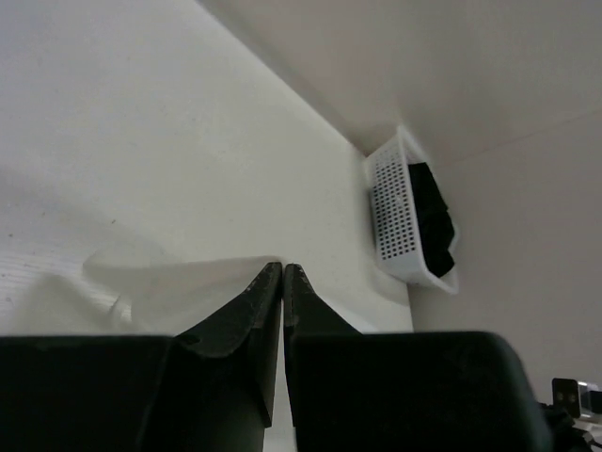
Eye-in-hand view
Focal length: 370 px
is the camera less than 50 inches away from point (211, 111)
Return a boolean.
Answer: True
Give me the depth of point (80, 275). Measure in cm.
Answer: Approximately 29.5 centimetres
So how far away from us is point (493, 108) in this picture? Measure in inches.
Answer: Approximately 29.8 inches
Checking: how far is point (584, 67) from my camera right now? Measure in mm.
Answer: Approximately 656 millimetres
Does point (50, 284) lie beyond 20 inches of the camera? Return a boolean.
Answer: False
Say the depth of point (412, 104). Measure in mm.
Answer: Approximately 748 millimetres
